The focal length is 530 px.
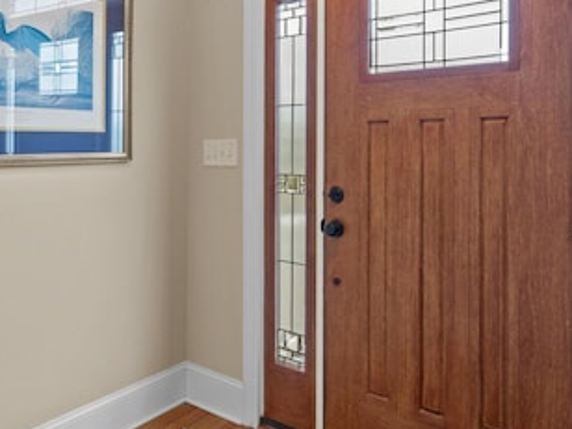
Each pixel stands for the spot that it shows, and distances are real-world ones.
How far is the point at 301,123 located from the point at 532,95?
0.94 meters

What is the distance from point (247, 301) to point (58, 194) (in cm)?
96

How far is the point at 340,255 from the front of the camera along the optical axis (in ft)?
7.30

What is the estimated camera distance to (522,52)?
1712 mm

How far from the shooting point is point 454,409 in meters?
2.01

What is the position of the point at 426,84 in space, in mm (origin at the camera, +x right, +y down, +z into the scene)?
(522, -492, 1919)

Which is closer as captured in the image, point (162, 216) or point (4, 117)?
point (4, 117)

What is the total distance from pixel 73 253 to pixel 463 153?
5.29 ft

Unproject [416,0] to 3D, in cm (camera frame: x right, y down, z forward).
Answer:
(50, -82, 192)

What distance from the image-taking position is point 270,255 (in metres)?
2.46

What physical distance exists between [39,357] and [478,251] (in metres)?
1.73

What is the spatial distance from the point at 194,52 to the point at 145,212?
84 centimetres

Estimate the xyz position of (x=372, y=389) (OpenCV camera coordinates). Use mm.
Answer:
(343, 678, 2209)

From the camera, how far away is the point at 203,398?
2.75m

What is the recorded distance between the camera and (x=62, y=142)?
83.3 inches

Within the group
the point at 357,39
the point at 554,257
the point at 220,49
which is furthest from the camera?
the point at 220,49

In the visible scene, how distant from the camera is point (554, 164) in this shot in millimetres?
1701

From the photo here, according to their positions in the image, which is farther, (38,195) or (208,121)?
(208,121)

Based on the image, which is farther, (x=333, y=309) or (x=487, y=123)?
(x=333, y=309)

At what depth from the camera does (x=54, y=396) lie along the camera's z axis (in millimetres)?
2249

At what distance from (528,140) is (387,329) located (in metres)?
0.90

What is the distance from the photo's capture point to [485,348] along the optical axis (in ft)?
6.28

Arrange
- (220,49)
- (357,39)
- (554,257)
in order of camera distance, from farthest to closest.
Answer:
(220,49)
(357,39)
(554,257)
